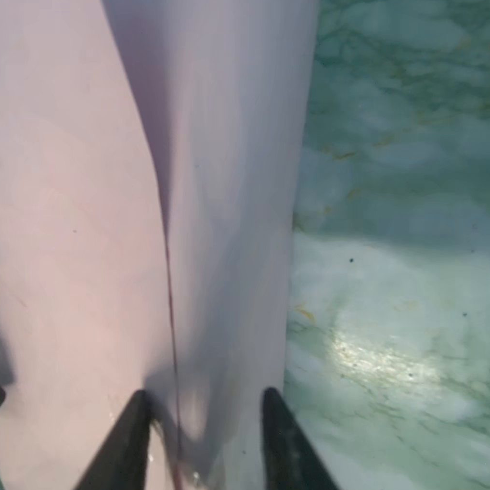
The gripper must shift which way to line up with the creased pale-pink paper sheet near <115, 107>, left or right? Left, as far as I can tell.
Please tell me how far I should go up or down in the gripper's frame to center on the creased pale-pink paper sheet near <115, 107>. Go 0.077 m up.
